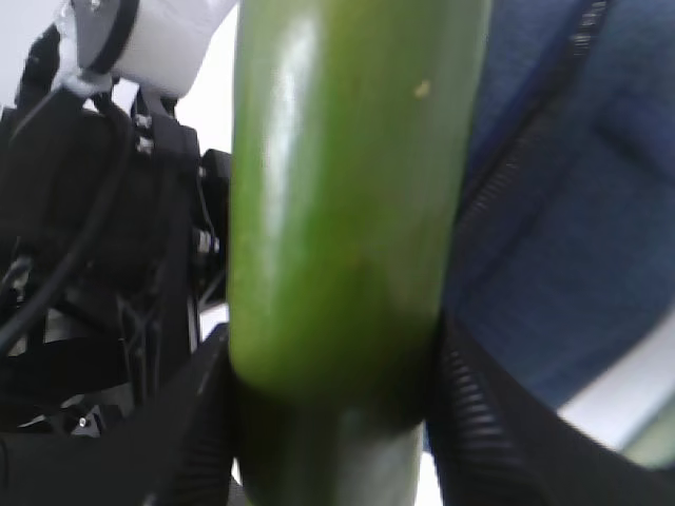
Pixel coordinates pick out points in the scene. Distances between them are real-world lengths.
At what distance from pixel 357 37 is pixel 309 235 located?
0.099ft

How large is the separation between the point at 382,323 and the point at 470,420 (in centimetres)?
2.1

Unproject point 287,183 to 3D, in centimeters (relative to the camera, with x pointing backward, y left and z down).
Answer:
(-8.0, 0.8, -0.8)

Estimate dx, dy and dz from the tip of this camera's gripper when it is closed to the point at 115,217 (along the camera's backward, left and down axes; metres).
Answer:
(-0.057, 0.076, -0.031)

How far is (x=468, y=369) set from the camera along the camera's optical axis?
0.300 ft

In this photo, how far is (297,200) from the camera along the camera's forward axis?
0.264ft

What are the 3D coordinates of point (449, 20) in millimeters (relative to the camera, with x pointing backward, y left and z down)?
(-77, -16, -31)

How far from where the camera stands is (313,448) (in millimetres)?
94

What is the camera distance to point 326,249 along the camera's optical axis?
82 mm

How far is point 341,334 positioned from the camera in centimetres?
8.7

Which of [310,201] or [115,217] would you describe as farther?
[115,217]

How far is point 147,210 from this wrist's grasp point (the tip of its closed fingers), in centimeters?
9.6

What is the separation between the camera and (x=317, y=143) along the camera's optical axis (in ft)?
0.254

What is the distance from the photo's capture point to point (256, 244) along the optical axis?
0.283ft

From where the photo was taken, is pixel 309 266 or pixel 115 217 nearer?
pixel 309 266

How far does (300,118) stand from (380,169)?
0.047 feet

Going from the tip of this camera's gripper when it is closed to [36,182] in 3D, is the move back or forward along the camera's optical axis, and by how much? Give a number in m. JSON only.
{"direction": "forward", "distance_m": 0.039}

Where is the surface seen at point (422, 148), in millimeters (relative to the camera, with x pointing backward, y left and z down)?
(-81, -13, -13)

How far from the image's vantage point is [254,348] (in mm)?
91

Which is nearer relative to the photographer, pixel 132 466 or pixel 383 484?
pixel 132 466

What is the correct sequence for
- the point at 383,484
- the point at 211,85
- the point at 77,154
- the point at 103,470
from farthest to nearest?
the point at 211,85
the point at 77,154
the point at 383,484
the point at 103,470

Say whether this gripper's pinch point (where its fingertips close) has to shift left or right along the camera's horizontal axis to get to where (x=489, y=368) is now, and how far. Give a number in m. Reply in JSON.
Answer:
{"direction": "right", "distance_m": 0.028}

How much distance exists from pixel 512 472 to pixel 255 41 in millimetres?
70

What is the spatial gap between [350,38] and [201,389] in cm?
6.0

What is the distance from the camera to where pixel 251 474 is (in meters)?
0.102

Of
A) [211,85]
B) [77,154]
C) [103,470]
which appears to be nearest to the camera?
[103,470]
